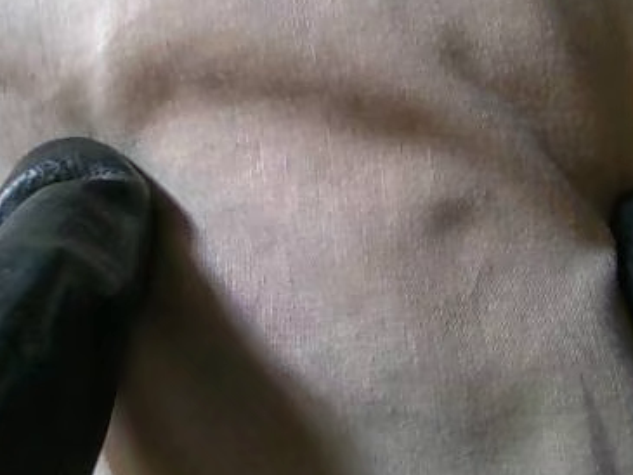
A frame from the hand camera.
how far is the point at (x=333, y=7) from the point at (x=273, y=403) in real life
About 5.3 centimeters
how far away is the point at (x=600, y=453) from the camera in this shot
About 8.7 centimeters
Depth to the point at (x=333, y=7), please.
About 9.3 centimeters
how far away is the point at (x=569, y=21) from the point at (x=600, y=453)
About 5.8 centimeters
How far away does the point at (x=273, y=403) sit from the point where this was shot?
About 9.1 centimeters
